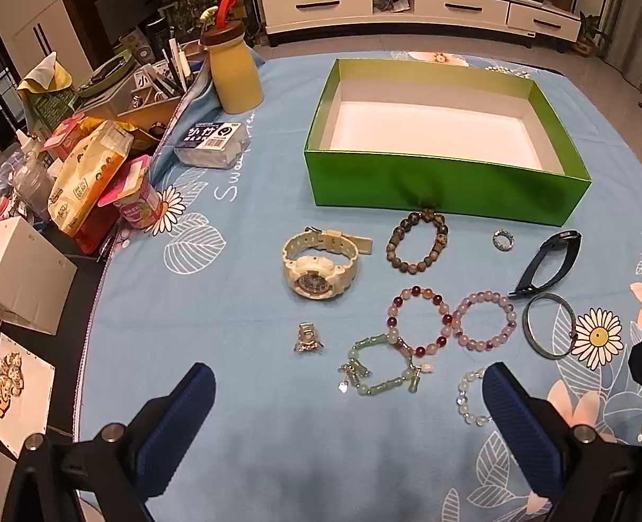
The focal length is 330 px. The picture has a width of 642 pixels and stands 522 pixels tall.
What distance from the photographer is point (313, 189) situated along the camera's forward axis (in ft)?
1.038

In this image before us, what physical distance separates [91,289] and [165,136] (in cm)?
21.8

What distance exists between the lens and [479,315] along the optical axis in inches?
9.94

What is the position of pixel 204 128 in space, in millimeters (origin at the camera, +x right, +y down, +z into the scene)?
(-158, -177, 392)

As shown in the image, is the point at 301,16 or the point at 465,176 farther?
the point at 301,16

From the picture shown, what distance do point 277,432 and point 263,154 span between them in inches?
12.46

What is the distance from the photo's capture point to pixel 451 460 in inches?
7.70

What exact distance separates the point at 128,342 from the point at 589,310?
1.511 feet

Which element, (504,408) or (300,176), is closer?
(504,408)

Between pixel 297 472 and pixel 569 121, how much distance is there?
0.606 metres

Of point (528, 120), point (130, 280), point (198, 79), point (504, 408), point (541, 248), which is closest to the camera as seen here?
point (504, 408)

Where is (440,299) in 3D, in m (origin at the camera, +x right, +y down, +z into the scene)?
(0.101, 0.032, 0.261)

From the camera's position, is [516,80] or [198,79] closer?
[516,80]

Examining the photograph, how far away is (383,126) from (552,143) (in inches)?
8.57

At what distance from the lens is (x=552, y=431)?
6.0cm

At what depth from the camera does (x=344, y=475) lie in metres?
0.203

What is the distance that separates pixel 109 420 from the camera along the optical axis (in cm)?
24.0

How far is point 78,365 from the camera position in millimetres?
274

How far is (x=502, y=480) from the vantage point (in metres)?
0.178

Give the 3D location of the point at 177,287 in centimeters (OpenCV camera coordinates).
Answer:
(-14.6, 2.6, 30.7)

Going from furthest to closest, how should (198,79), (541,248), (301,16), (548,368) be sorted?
(301,16)
(198,79)
(541,248)
(548,368)

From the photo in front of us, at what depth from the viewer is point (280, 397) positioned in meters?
0.241

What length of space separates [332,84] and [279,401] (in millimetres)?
358
